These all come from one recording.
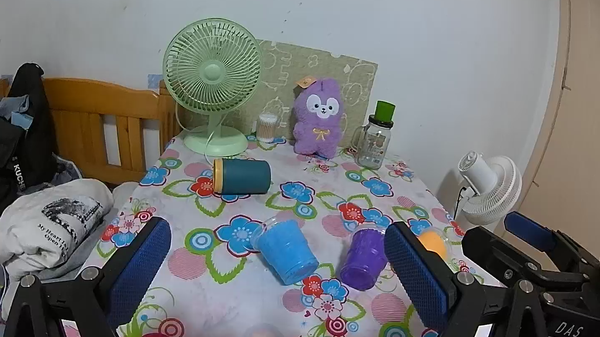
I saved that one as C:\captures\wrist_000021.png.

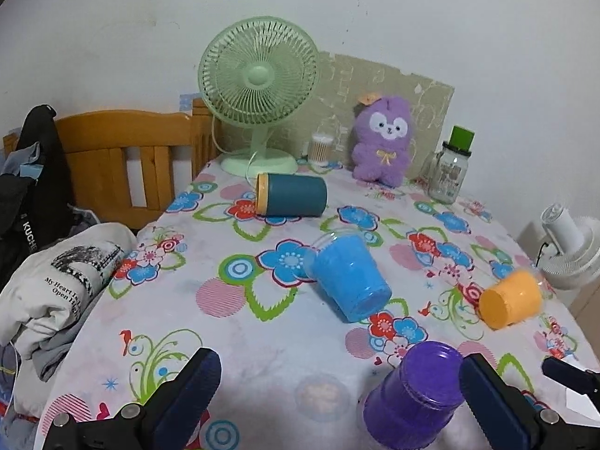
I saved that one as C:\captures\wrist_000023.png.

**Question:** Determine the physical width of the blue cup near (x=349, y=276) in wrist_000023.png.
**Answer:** About 60 mm across.

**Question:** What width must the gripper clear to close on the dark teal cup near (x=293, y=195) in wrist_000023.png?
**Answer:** It's about 69 mm across.

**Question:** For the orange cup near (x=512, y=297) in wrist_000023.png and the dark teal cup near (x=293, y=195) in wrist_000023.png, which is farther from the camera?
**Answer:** The dark teal cup is the farther one.

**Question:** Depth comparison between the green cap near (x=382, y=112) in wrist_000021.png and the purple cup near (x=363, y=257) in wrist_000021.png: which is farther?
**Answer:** The green cap, I'd say.

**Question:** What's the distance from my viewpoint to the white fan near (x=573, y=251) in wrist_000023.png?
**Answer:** 679 mm from the camera.

